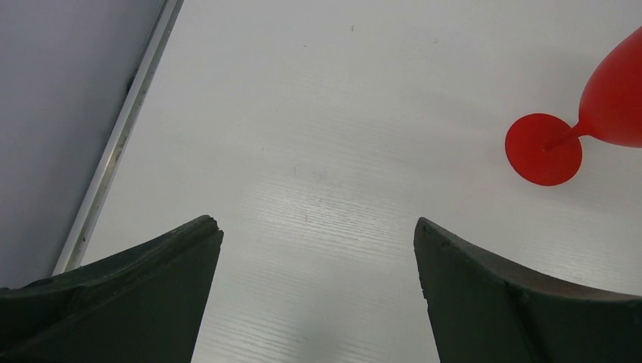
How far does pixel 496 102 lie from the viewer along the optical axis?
33.4 centimetres

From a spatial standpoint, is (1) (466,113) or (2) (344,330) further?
(1) (466,113)

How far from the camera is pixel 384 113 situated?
334 millimetres

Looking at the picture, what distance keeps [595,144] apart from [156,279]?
395 millimetres

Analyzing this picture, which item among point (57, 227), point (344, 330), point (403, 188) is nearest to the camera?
point (344, 330)

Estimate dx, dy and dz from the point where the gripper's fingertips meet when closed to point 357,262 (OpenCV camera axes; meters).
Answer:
(0.035, 0.054, 0.154)

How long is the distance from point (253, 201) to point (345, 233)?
3.67 inches

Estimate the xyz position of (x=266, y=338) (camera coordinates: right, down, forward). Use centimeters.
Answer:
(-5.2, 13.6, 29.1)

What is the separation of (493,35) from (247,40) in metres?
0.267

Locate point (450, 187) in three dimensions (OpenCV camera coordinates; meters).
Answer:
(0.121, 0.002, 0.316)

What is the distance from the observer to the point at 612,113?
0.671 feet

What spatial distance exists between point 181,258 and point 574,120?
38.1 cm

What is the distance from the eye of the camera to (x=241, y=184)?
32.2cm

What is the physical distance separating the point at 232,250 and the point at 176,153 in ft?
0.381

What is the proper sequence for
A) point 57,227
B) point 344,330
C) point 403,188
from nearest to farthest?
point 344,330 → point 403,188 → point 57,227

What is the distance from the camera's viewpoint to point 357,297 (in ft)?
0.971

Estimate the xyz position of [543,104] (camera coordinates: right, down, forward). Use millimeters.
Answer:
(223, -82, 332)

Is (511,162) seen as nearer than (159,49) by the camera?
Yes

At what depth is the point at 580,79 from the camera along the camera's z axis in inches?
13.28

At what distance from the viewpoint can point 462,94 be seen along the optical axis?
1.105 ft

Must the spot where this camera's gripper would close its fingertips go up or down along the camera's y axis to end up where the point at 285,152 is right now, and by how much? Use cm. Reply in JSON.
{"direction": "up", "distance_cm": 4.9}

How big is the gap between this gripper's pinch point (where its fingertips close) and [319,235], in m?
0.163

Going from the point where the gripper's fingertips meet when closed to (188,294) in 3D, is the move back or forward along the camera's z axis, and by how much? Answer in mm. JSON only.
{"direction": "back", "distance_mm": 33}

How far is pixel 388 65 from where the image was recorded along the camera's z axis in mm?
346

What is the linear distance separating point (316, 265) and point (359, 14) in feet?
0.895

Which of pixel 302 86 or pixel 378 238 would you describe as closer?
pixel 378 238

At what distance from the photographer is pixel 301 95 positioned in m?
0.341
